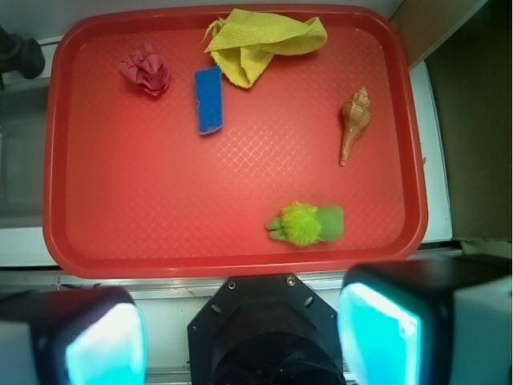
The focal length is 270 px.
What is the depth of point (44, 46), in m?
0.308
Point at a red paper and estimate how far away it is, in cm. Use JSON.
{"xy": [146, 70], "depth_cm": 26.3}
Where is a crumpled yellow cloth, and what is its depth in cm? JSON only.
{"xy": [264, 42], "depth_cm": 25.8}
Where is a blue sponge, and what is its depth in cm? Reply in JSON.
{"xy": [209, 99], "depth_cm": 27.4}
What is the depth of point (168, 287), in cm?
27.9
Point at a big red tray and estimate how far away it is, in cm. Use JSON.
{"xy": [160, 233], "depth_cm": 28.0}
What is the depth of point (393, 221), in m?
0.285
